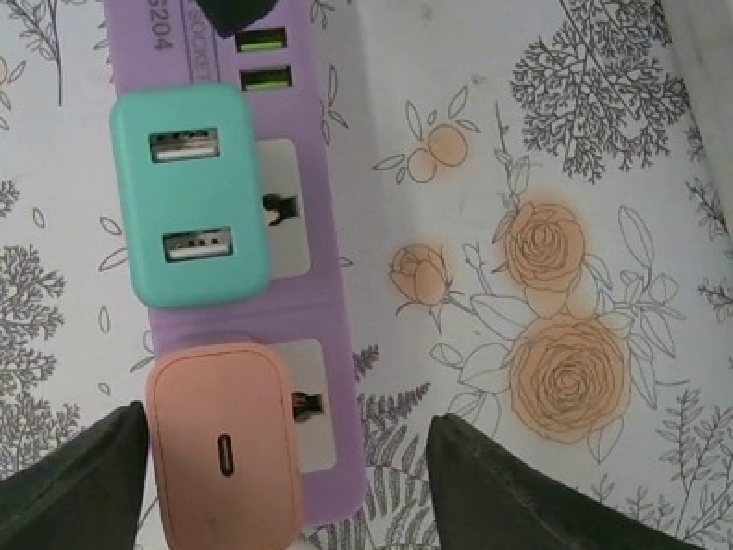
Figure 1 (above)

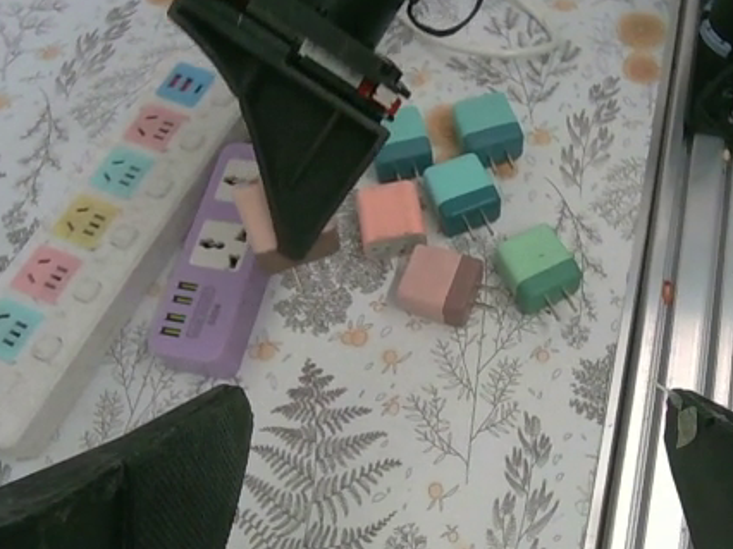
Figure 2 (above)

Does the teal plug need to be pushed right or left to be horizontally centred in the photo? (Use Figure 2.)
left
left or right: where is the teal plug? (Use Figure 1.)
left
